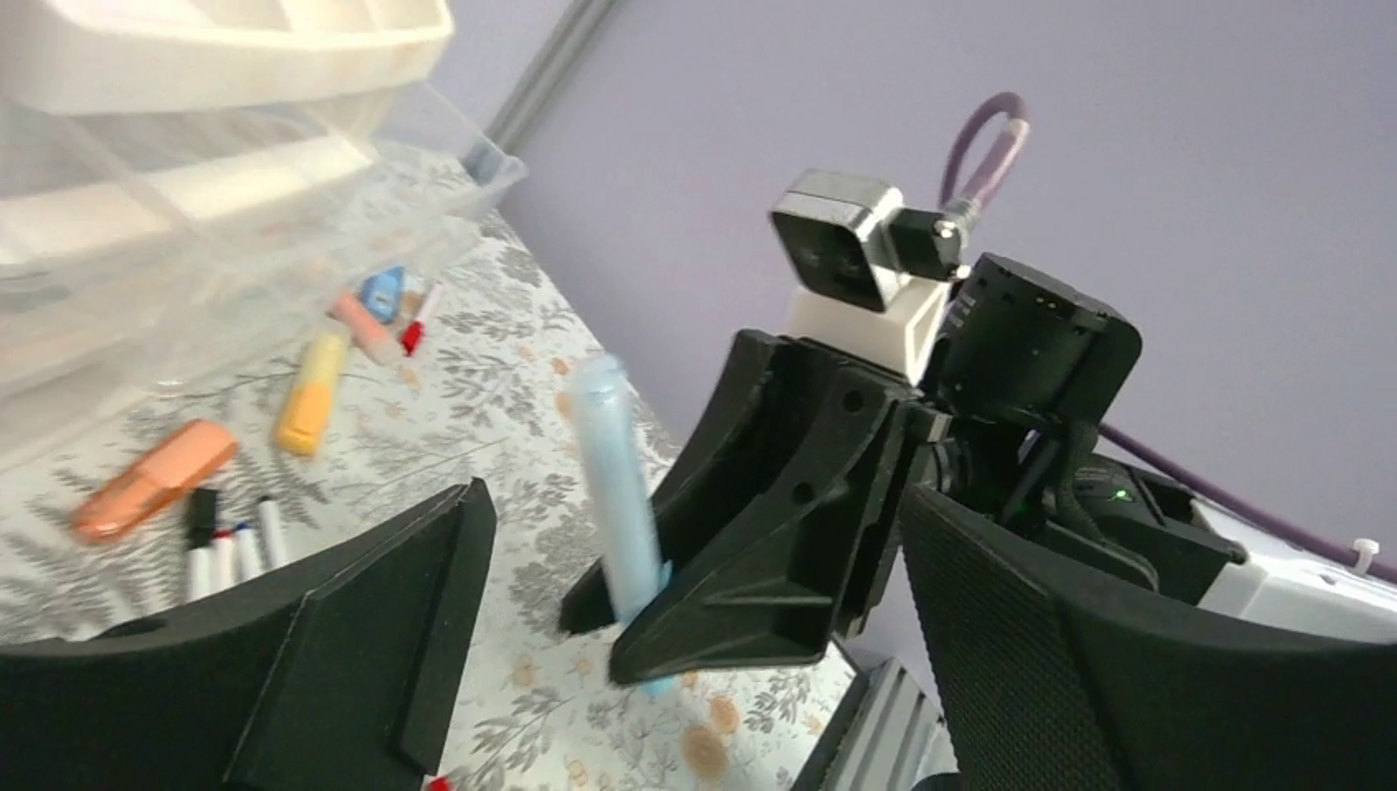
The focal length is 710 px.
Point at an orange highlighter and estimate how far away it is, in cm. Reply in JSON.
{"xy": [196, 449], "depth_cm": 36.2}
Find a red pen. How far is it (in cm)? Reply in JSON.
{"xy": [414, 330], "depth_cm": 54.6}
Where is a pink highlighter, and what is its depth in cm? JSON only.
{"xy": [371, 333], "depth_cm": 50.9}
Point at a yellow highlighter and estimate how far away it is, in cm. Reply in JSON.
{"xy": [303, 421], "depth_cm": 41.3}
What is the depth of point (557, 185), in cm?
82.4
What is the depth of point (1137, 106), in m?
0.574
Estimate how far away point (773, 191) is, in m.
0.716
